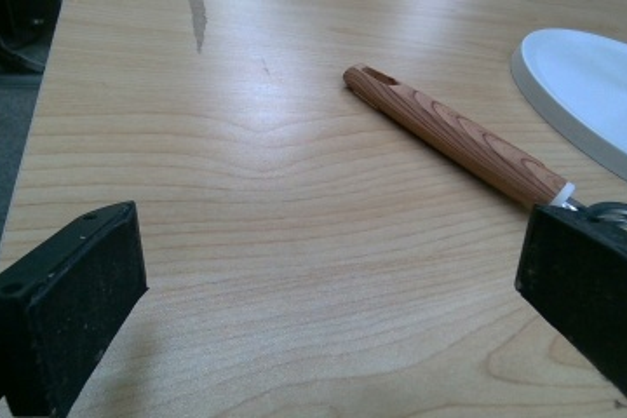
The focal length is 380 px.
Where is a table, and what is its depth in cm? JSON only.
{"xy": [288, 262], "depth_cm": 13.4}
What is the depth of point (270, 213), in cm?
14.6
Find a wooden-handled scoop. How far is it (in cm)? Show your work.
Pixel: (464, 141)
Edge pixels: (352, 67), (553, 198)
Apparent size = √((553 − 352)² + (198 − 67)²) = 240 px
True size ≈ 11.7 cm
Distance from the camera = focal length × true size ÷ apparent size = 380 × 11.7 ÷ 240 = 18.5 cm
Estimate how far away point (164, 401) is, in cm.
10.0
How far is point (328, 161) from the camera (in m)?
0.171
